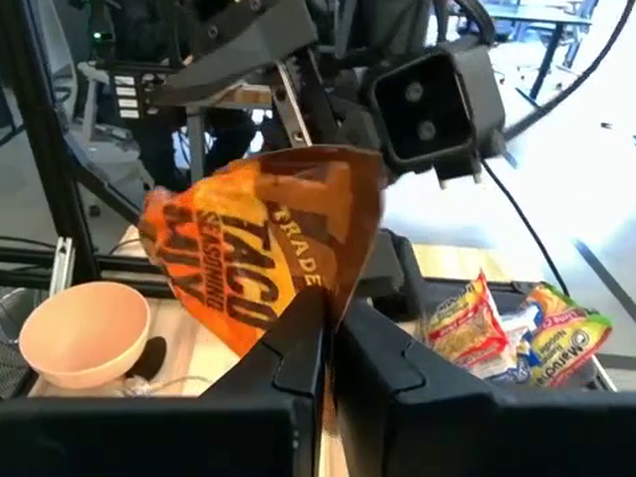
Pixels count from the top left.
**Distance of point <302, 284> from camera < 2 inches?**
No

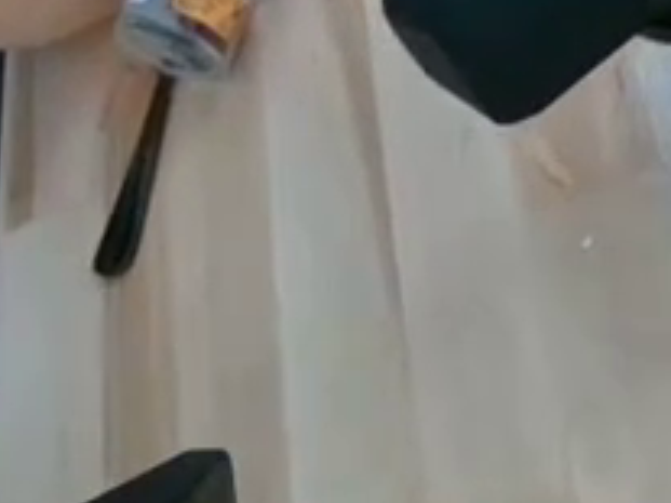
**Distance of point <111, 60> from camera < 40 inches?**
Yes

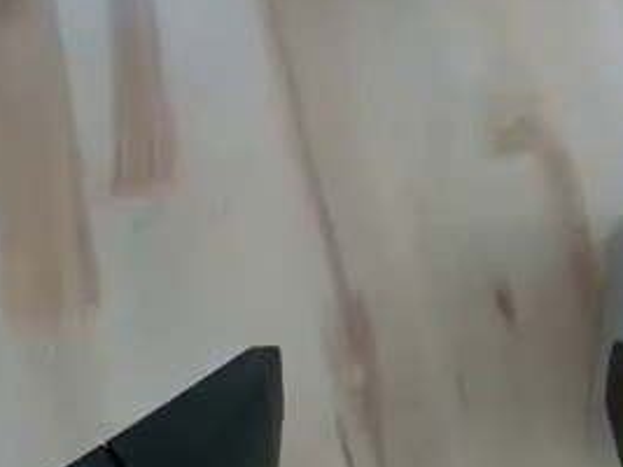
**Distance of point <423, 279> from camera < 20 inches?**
Yes

